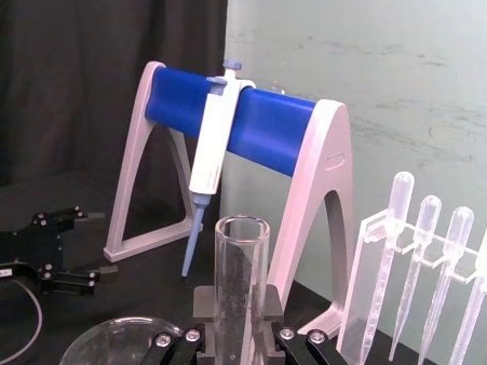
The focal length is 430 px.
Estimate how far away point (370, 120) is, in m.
0.762
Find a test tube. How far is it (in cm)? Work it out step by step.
Pixel: (241, 264)
Endpoints: (213, 300), (263, 301)
Apparent size = sqrt((263 - 213)^2 + (301 - 300)^2) = 50 px
Actual size ≈ 1.6 cm
Depth = focal length * actual size / apparent size = 430 * 1.6 / 50 = 13.8 cm
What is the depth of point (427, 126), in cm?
69.2
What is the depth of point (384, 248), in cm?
34.7
